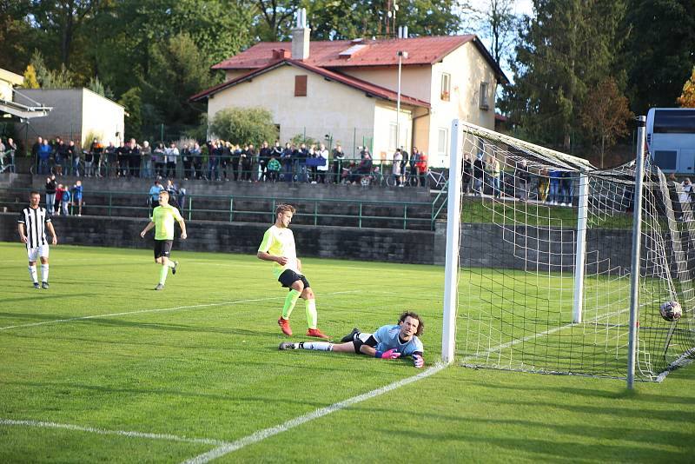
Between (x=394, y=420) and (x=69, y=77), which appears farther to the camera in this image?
(x=69, y=77)

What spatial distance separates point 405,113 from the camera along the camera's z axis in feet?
162

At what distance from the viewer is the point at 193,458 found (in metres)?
5.72

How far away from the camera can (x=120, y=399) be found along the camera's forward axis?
7375mm

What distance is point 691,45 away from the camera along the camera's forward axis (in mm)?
49688

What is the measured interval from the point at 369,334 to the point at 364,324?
2003 millimetres

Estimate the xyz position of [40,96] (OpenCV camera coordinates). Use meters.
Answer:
(-18.47, -8.18, 49.00)

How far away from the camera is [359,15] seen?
210ft

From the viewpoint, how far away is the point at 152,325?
11.9m

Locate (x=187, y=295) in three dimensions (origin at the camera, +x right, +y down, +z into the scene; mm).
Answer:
(-3169, 1262, 16109)

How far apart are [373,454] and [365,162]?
31655 mm

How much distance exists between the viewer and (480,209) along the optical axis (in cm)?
3284

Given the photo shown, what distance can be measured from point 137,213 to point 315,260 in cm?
1029

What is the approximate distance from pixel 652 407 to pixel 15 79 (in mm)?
48869

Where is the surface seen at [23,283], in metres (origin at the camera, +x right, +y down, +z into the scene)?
(-6.86, 1.10, 17.28)

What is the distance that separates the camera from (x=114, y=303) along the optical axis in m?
14.4

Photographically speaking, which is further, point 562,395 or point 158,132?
point 158,132

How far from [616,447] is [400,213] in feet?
89.6

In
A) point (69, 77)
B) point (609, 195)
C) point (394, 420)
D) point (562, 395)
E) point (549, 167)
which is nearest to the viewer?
point (394, 420)

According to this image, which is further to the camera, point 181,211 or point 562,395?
point 181,211

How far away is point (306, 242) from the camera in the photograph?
3161cm

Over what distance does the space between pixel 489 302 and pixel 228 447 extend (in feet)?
39.2

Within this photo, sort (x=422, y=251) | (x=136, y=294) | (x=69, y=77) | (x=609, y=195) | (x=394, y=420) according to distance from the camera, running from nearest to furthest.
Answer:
(x=394, y=420) < (x=136, y=294) < (x=609, y=195) < (x=422, y=251) < (x=69, y=77)
